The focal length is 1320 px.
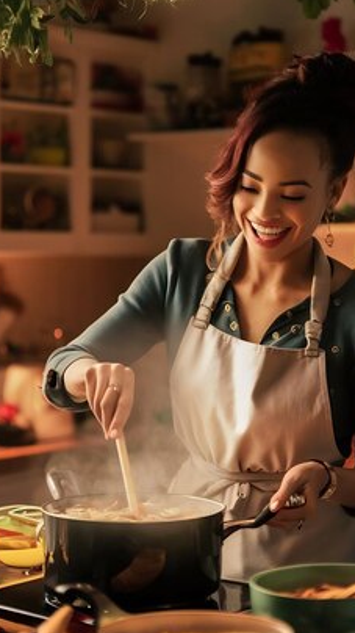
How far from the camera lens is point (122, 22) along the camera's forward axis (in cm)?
538

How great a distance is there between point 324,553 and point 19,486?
90.5 inches

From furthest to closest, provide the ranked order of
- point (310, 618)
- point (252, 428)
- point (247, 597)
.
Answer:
point (252, 428) → point (247, 597) → point (310, 618)

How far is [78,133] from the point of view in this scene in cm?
519

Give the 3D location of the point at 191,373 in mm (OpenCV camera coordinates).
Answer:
(27, 109, 2520)

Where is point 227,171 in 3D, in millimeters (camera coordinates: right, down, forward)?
(90, -261, 2386)

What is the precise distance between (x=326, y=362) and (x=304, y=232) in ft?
0.79

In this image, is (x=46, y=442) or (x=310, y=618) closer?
(x=310, y=618)

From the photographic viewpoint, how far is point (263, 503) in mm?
2382

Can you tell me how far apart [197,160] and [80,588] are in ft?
13.1

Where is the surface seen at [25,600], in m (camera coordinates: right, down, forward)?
(-0.22, 0.41, 1.91)

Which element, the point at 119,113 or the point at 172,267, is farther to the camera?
the point at 119,113

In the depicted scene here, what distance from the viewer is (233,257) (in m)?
2.49

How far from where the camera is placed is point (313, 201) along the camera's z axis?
2.32 metres

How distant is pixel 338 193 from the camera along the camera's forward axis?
2423 millimetres

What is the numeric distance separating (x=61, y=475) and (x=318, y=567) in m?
0.60

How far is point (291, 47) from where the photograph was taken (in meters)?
4.97

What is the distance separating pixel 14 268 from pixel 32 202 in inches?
12.2

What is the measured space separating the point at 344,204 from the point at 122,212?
1104 mm

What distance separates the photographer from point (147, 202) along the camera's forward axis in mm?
5528

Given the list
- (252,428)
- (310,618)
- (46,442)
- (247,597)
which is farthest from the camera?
(46,442)

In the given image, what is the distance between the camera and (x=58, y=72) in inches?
200

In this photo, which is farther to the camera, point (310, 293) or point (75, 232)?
point (75, 232)
